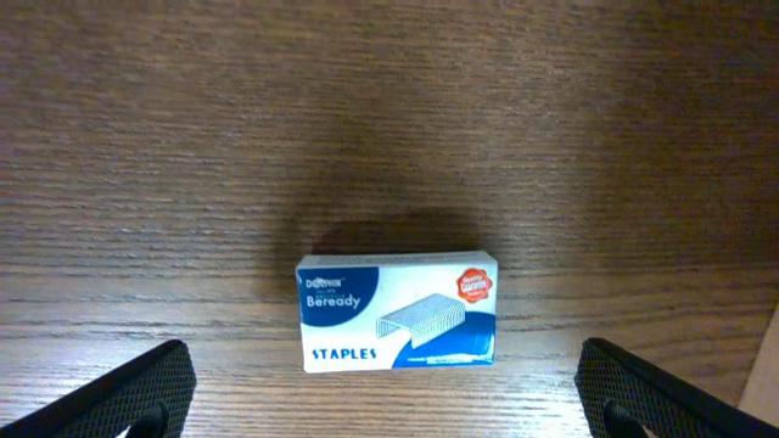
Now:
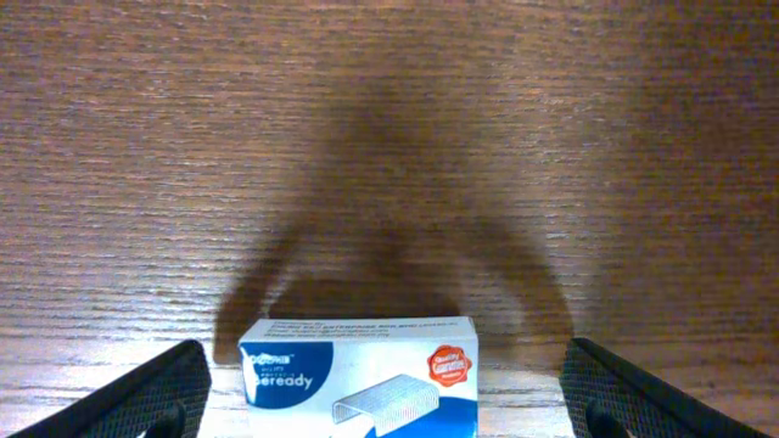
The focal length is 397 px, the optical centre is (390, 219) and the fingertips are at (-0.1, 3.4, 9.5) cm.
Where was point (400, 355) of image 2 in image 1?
[434, 277]
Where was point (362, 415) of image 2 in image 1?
[401, 329]
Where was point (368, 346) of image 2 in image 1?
[408, 269]
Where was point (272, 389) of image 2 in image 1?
[324, 309]
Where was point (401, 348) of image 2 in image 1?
[435, 271]
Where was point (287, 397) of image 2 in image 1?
[338, 315]
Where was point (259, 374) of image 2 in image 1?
[314, 296]
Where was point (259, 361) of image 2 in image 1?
[314, 285]
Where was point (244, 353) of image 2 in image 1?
[299, 279]
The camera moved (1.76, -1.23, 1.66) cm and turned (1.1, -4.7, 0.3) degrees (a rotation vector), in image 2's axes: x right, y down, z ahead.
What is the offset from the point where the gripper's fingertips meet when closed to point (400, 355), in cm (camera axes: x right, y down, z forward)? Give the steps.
In image 1: (434, 277)
Lens distortion: small
Corrected for the turn = (434, 277) rotated by (-1.1, 4.7, -0.3) degrees = (468, 285)
Parallax in y = 285 - 355 = -70 px
Pixels from centre = 285 - 219 = 66 px
Depth = (focal length · move down - pixels from centre · move ahead) / parallax = (397 · (-1.23) - 66 · 1.66) / (-70) = (-488.31 - 109.56) / (-70) = -597.87 / (-70) = 8.5 cm
Right of the camera = (x - centre x) · depth / focal length = (400 - 390) · 8.5 / 397 = 0.2 cm
Down from the camera = (y - centre y) · depth / focal length = (355 - 219) · 8.5 / 397 = 2.9 cm
From the fingertips = (right, down, depth) - fingertips = (0.2, 2.9, 8.5) - (-0.1, 3.4, 9.5) = (0.3, -0.5, -1.0) cm
Would the fingertips close on that exact spot? yes
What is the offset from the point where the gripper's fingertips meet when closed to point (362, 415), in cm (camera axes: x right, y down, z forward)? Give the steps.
In image 1: (401, 329)
Lens distortion: small
Corrected for the turn = (401, 329) rotated by (-1.1, 4.7, -0.3) degrees = (434, 338)
Parallax in y = 338 - 415 = -77 px
Pixels from centre = 338 - 219 = 119 px
Depth = (focal length · move down - pixels from centre · move ahead) / parallax = (397 · (-1.23) - 119 · 1.66) / (-77) = (-488.31 - 197.54) / (-77) = -685.85 / (-77) = 8.9 cm
Right of the camera = (x - centre x) · depth / focal length = (362 - 390) · 8.9 / 397 = -0.6 cm
Down from the camera = (y - centre y) · depth / focal length = (415 - 219) · 8.9 / 397 = 4.4 cm
From the fingertips = (right, down, depth) - fingertips = (-0.6, 4.4, 8.9) - (-0.1, 3.4, 9.5) = (-0.5, 1.0, -0.6) cm
Would the fingertips close on that exact spot? yes
